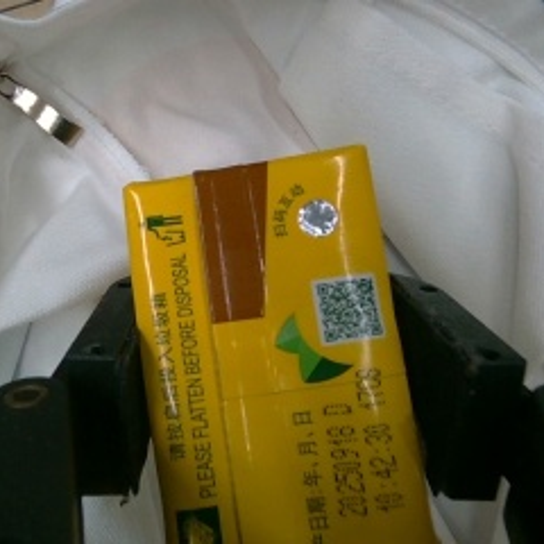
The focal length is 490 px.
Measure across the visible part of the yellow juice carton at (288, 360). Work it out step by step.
Real size ≈ 3.8 cm
Edge pixels: (147, 384), (397, 343)
Apparent size = sqrt((397 - 147)^2 + (384 - 343)^2) = 253 px
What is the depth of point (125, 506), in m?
0.148
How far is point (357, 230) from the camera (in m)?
0.088
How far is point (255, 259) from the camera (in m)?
0.089
